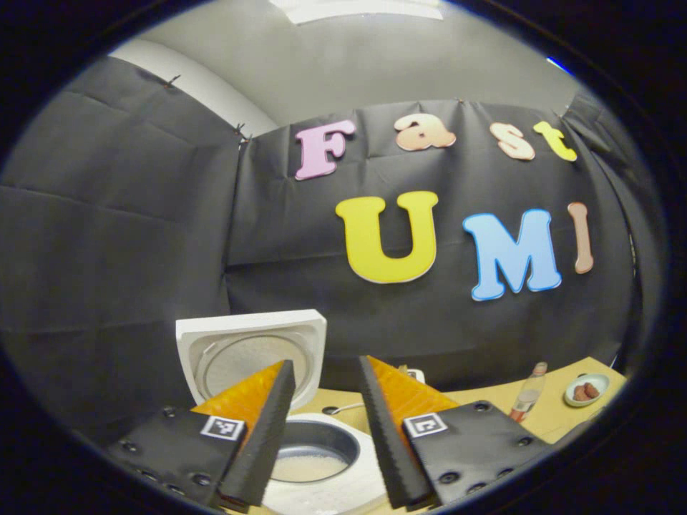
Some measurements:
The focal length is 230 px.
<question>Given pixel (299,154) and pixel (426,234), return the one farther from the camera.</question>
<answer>Pixel (299,154)</answer>
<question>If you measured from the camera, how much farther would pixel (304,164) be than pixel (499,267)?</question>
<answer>13.6 inches</answer>
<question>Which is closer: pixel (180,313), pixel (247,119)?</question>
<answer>Pixel (180,313)</answer>
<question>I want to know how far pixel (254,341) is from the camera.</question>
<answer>13.7 inches</answer>
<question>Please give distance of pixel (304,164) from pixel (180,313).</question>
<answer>35.6 inches</answer>
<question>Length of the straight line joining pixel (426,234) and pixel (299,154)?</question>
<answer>29.4 inches</answer>
